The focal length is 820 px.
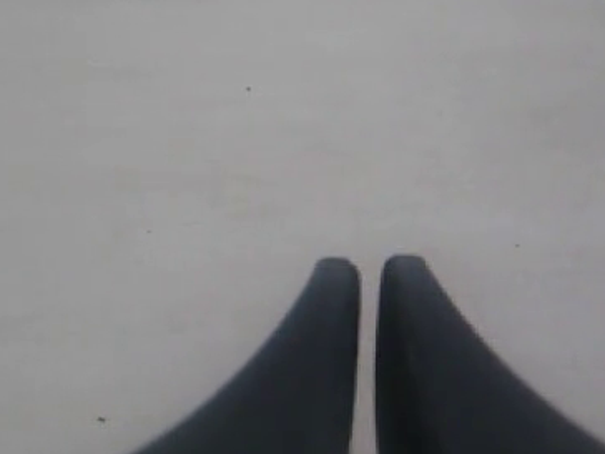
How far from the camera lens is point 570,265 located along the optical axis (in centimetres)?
35.1

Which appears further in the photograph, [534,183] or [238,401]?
[534,183]

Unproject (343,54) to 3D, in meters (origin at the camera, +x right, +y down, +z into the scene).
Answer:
(0.025, -0.108, 0.503)

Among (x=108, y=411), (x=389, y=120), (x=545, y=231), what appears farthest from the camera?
(x=389, y=120)

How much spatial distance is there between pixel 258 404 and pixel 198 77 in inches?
16.44

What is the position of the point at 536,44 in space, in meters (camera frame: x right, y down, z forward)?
(0.150, -0.117, 0.506)

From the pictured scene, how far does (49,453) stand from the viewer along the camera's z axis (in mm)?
299

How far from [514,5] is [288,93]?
0.192 meters

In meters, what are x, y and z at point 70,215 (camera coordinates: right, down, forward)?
(-0.106, -0.006, 0.393)

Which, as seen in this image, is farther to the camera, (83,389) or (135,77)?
(135,77)

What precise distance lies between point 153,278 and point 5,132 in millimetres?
149

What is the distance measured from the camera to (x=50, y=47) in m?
0.521

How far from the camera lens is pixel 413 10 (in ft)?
1.788

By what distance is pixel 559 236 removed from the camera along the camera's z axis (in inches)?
14.39

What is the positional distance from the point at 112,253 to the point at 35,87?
0.161 m

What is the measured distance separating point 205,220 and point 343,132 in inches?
3.76

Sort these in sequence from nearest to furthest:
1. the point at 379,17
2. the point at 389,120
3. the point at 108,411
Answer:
the point at 108,411, the point at 389,120, the point at 379,17

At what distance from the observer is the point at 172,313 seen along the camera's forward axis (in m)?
0.343

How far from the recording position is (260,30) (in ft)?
1.737

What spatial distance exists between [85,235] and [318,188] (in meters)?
0.108

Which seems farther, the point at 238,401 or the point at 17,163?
the point at 17,163

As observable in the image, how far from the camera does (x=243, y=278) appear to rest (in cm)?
35.6

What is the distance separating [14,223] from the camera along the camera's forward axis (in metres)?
0.391
